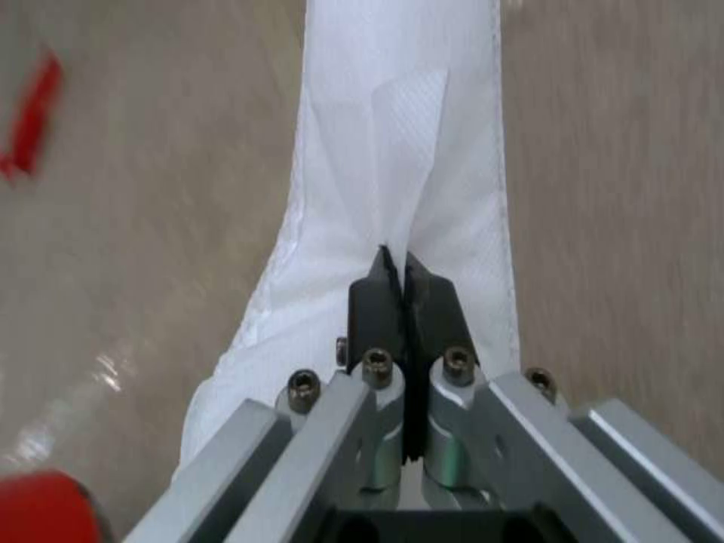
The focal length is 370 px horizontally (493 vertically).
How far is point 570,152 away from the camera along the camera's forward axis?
0.906 feet

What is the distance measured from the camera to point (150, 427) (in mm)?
399

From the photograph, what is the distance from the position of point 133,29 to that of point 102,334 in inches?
18.58

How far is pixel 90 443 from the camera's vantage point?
0.436 meters

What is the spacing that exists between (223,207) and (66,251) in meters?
0.344

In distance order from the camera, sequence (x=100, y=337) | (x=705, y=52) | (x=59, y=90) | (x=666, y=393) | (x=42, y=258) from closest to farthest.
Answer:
(x=666, y=393), (x=705, y=52), (x=100, y=337), (x=42, y=258), (x=59, y=90)

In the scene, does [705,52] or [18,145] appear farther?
[18,145]

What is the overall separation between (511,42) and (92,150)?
2.253ft

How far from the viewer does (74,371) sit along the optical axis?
1.608 ft

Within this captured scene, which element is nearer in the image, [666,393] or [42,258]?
[666,393]

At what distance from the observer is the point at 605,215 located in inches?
10.00

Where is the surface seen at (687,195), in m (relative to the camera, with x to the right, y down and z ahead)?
(0.209, -0.037, 0.236)

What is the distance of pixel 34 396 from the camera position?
51.6 cm

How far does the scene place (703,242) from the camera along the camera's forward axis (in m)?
0.226

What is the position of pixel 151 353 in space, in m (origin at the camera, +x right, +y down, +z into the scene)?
(-0.251, 0.073, 0.431)

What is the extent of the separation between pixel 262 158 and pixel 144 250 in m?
0.203

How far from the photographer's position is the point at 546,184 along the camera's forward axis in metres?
0.278

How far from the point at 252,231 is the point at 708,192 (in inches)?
15.11

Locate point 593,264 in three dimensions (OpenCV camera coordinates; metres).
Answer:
(0.157, -0.004, 0.250)

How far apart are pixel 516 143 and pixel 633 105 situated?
79mm

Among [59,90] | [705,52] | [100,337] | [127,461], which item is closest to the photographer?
[705,52]

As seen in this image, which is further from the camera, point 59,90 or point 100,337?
point 59,90

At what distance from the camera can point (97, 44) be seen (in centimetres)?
76.2
